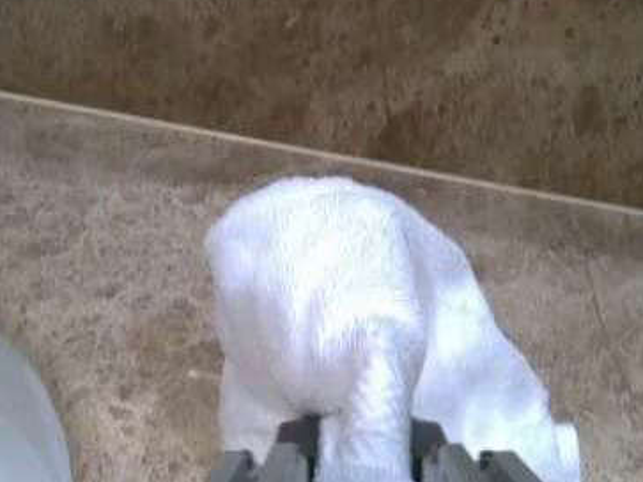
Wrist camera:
i need the depth for pixel <369, 36>
(in inches) Round it. Format: JSON
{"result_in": 15}
What depth does the camera see pixel <243, 165> at, in inches? Round it. Format: JSON
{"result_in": 16}
How far away from the viewer does pixel <142, 481> sit, in inches? Round it. Format: JSON
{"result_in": 10}
Give me the direct distance from pixel <243, 165> to pixel <369, 36>. (in inches) Round it. Format: JSON
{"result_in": 4}
